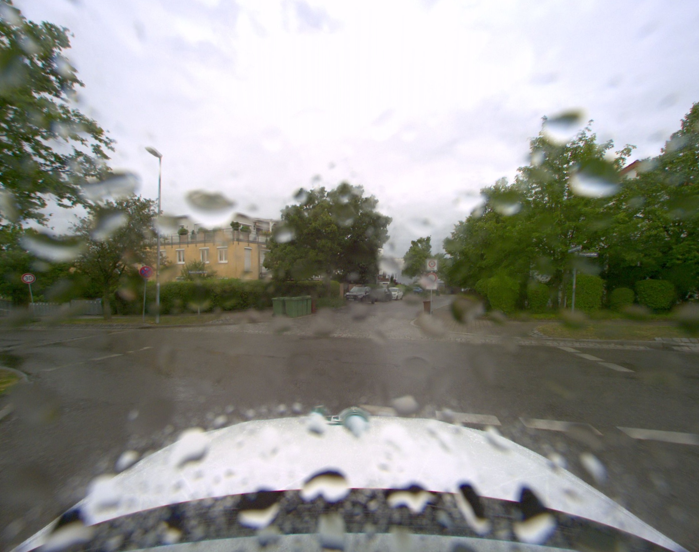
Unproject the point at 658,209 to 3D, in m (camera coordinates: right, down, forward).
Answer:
(13.63, -2.85, 14.95)

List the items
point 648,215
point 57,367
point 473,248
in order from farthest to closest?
point 473,248 > point 648,215 > point 57,367

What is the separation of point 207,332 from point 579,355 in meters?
12.2

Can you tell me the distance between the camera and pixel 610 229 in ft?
50.6

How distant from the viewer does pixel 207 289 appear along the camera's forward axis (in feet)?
67.6

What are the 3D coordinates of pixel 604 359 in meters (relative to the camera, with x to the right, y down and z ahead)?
(5.70, 1.87, 7.30)

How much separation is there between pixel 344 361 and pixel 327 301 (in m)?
14.5

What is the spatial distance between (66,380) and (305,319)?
1094 centimetres

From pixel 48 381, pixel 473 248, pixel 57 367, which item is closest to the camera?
pixel 48 381

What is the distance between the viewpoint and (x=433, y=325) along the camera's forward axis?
14.5m

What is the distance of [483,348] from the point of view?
8655 mm

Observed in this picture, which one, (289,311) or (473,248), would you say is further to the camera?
(473,248)

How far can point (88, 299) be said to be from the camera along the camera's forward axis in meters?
29.1

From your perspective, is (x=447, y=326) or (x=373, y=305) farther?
(x=373, y=305)

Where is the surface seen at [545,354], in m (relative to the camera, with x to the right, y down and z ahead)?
(4.72, 1.90, 7.80)

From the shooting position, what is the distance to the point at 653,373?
20.3 feet

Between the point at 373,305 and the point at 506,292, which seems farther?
the point at 373,305

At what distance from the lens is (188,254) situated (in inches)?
1165

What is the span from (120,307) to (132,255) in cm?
997

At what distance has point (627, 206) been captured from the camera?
17347mm

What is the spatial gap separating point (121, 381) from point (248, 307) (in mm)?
15931

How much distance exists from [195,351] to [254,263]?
21.3 meters

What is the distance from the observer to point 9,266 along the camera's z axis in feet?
60.5
